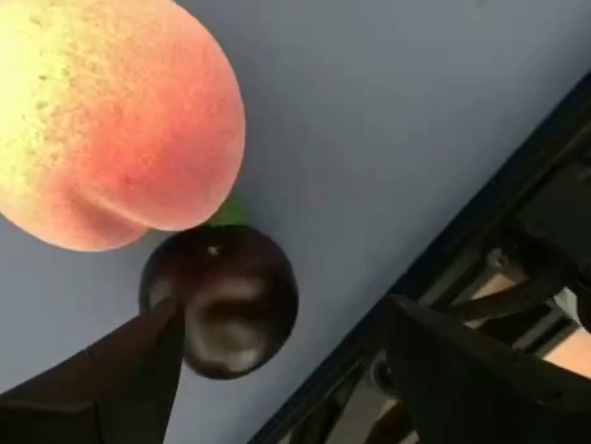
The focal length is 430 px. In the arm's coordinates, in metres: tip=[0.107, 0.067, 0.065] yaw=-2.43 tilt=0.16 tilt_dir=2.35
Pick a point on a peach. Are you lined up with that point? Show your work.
Peach: at (97, 121)
Where the gripper would land: (264, 190)
Offset right in the picture ~ -0.042 m
Offset up in the picture ~ 0.047 m
Picture right, in the arm's axes = (cos(yaw), sin(yaw)) = (cos(-2.43), sin(-2.43)) = (-0.757, -0.653)
Picture up, in the arm's axes = (-sin(yaw), cos(yaw)) = (0.653, -0.757)
Move = offset right * picture right + offset up * picture up = -0.042 * (-0.757, -0.653) + 0.047 * (0.653, -0.757) = (0.062, -0.008) m
Goal = tip + move = (0.107, 0.067) + (0.062, -0.008) = (0.169, 0.059) m
Length of the move = sqrt(0.062**2 + (-0.008)**2) = 0.063 m
Lined up (within 0.02 m)? 0.063 >= 0.02, so no
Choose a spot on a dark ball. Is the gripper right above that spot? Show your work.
Dark ball: at (219, 298)
Where the gripper would land: (264, 190)
Offset right in the picture ~ -0.017 m
Offset up in the picture ~ -0.016 m
Picture right, in the arm's axes = (cos(yaw), sin(yaw)) = (cos(-2.43), sin(-2.43)) = (-0.757, -0.653)
Picture up, in the arm's axes = (-sin(yaw), cos(yaw)) = (0.653, -0.757)
Move = offset right * picture right + offset up * picture up = -0.017 * (-0.757, -0.653) + (-0.016) * (0.653, -0.757) = (0.002, 0.023) m
Goal = tip + move = (0.107, 0.067) + (0.002, 0.023) = (0.109, 0.090) m
Length of the move = sqrt(0.002**2 + 0.023**2) = 0.023 m
Lined up (within 0.02 m)? 0.023 >= 0.02, so no
